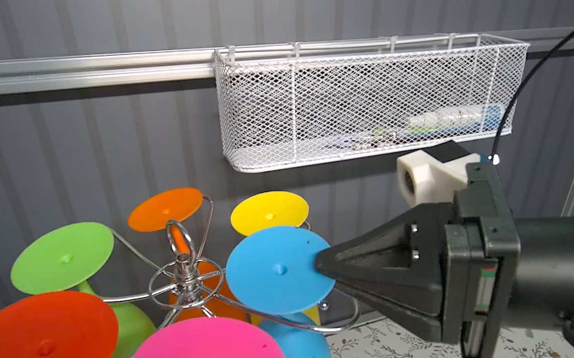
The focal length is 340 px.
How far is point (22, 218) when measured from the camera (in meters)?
0.430

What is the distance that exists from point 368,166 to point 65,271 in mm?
474

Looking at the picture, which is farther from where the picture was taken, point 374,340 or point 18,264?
point 374,340

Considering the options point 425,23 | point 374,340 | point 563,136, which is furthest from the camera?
point 563,136

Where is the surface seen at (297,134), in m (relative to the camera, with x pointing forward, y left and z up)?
(0.389, -0.010, 0.043)

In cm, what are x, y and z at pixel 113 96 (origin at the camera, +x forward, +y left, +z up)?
(43.1, 21.9, 9.5)

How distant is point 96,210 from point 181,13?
267 mm

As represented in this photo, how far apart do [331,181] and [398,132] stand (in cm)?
16.6

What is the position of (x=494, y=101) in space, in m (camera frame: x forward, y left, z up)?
(0.489, -0.275, 0.093)

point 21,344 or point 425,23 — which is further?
point 425,23

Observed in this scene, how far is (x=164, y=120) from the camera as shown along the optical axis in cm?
46.0

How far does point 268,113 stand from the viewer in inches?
14.69

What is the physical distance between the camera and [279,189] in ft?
1.817

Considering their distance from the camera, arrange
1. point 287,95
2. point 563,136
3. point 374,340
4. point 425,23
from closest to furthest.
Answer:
1. point 287,95
2. point 425,23
3. point 374,340
4. point 563,136

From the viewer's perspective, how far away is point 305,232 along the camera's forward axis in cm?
25.1

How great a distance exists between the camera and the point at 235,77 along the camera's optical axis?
359mm

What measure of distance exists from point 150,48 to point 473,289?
0.421 metres

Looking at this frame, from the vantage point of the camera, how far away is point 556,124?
0.719 m

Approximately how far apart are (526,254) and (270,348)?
13.6 cm

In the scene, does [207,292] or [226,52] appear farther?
[226,52]

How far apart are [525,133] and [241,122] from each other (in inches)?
23.51

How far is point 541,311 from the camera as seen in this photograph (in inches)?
6.66

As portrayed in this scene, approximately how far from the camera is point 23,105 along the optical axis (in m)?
0.400
